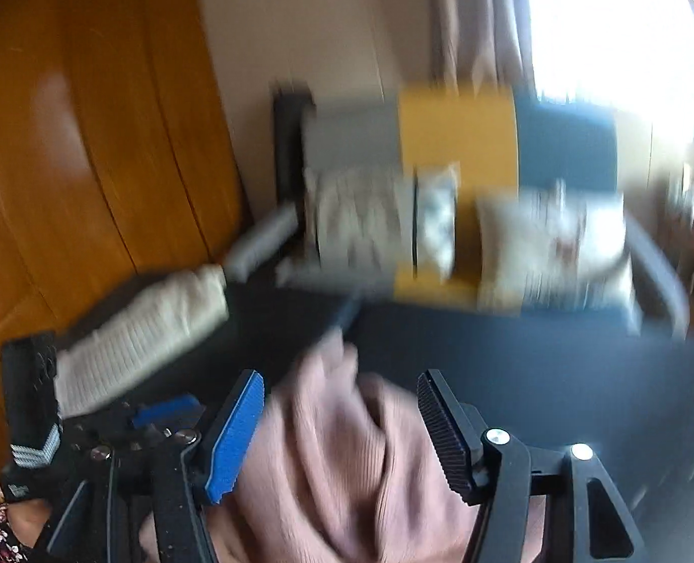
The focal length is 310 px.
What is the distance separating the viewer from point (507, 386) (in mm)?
357

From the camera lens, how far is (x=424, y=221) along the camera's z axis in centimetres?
85.6

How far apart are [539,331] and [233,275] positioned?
0.718m

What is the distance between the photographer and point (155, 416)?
163 mm

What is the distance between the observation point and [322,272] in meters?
1.021

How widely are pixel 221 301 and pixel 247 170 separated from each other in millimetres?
1078

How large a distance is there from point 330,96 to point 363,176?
48.1 cm

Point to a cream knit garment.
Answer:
(142,332)

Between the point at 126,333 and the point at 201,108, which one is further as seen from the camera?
the point at 201,108

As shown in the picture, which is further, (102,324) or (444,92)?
(444,92)

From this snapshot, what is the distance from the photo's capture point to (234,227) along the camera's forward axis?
59.34 inches

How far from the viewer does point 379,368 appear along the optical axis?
0.425 metres

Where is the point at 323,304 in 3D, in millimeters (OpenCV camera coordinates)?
(-44, 42, 567)

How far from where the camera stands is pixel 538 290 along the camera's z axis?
2.338 ft

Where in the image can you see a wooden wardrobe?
[42,161]

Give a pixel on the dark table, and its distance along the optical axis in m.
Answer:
(570,362), 0.359 m

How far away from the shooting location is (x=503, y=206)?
0.771m

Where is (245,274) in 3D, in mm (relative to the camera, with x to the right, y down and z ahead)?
(-289, -22, 848)

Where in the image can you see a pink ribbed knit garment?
[344,483]

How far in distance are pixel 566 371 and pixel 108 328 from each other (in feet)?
2.935

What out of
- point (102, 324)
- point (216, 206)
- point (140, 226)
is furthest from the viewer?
point (216, 206)
